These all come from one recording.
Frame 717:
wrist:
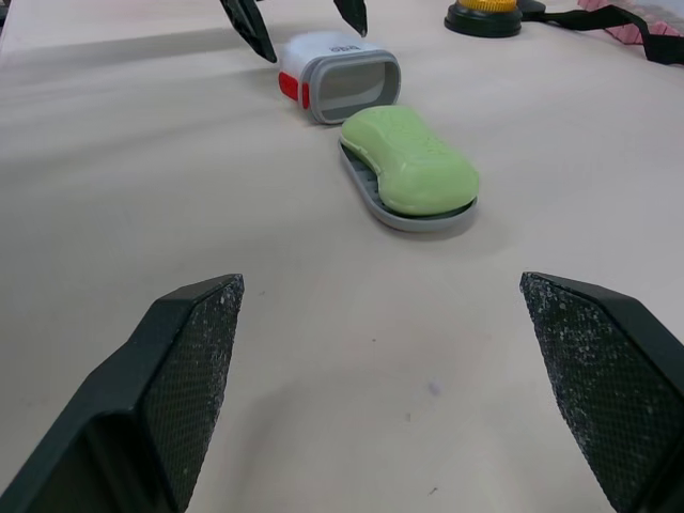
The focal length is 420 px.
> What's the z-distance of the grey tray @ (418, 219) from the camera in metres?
It's about 0.188 m away.
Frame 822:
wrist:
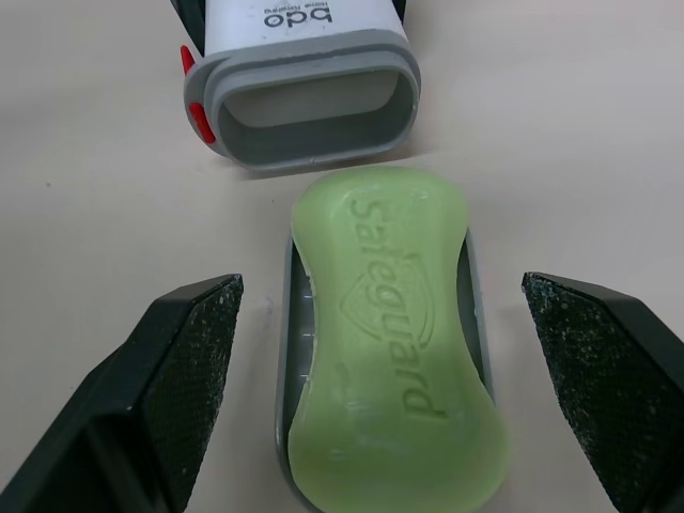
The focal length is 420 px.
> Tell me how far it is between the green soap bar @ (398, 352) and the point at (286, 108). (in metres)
That's roughly 0.080 m.
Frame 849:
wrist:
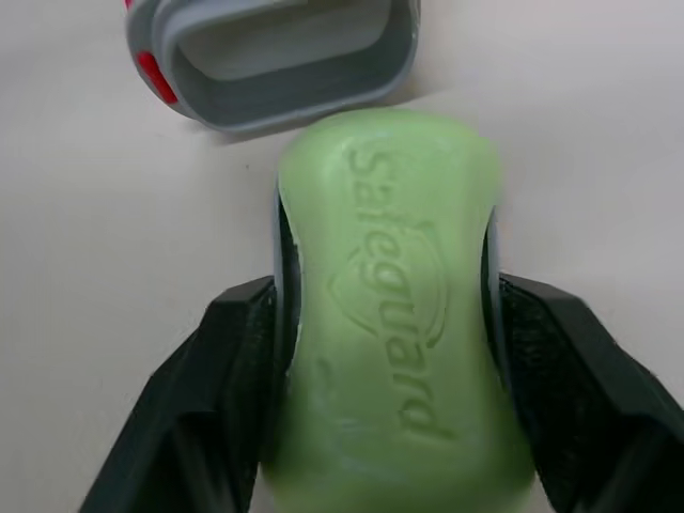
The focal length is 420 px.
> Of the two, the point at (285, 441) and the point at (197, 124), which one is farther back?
The point at (197, 124) is farther.
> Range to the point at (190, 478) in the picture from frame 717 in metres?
It's about 0.071 m away.
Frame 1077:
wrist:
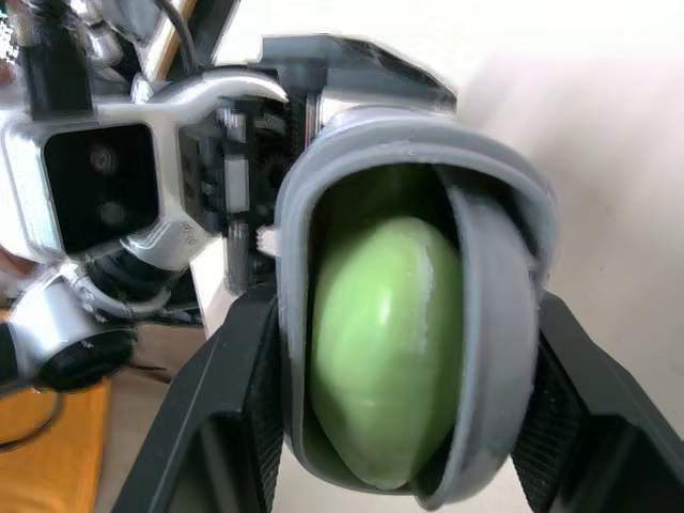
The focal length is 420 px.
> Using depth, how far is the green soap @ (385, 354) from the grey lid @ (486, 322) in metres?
Just about 0.014 m.
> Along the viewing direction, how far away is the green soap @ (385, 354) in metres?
That's 0.058 m.
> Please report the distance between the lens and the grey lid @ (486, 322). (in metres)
About 0.056 m.
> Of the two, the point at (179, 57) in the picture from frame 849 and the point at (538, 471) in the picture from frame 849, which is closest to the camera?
The point at (538, 471) in the picture from frame 849, by the look of it.
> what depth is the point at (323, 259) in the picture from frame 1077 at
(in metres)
Approximately 0.067 m.
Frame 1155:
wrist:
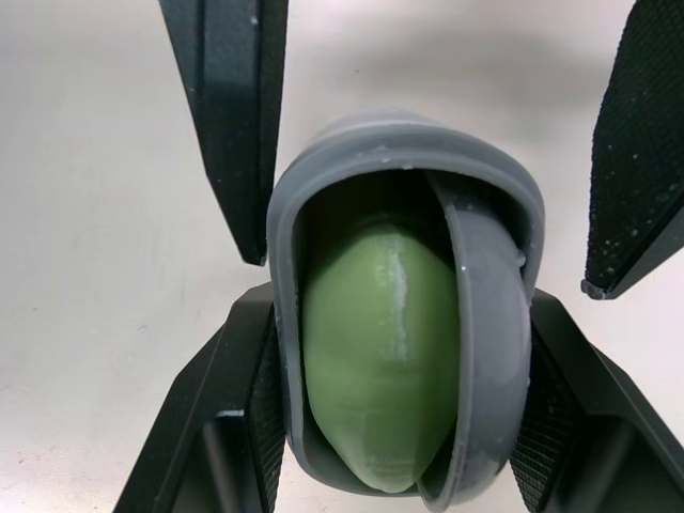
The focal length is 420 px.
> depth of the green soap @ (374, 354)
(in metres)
Somewhere near 0.056 m.
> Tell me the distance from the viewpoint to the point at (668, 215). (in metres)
Around 0.064 m.
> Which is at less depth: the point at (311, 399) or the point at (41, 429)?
The point at (311, 399) is closest.
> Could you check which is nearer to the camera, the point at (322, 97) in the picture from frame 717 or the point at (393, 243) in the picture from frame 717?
The point at (393, 243) in the picture from frame 717, by the look of it.
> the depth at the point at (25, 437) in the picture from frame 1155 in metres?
It's 0.114 m away.
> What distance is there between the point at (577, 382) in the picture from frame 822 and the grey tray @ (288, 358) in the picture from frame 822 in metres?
That's roughly 0.064 m.
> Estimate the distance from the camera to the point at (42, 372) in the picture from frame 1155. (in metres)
0.116 m or so.
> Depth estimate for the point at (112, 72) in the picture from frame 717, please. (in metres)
It's roughly 0.321 m from the lens.
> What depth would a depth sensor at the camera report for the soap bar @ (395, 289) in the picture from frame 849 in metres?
About 0.075 m.
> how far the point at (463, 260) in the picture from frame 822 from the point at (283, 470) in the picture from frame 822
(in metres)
It's about 0.071 m.
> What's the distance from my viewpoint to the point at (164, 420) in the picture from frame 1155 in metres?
Approximately 0.057 m.
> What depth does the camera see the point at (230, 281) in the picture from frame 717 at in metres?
Looks like 0.098 m.
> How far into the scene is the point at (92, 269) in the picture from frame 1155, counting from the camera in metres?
About 0.119 m from the camera.
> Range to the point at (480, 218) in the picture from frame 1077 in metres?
0.061 m or so.
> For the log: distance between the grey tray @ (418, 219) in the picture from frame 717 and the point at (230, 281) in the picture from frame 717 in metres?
About 0.111 m, straight-line.
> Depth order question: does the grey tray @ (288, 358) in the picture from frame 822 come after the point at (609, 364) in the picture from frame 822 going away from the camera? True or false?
true
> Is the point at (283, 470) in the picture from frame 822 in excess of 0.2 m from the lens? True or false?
false
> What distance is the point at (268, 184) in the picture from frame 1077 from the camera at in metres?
0.159 m.
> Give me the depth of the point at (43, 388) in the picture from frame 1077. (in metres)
Estimated at 0.291 m.
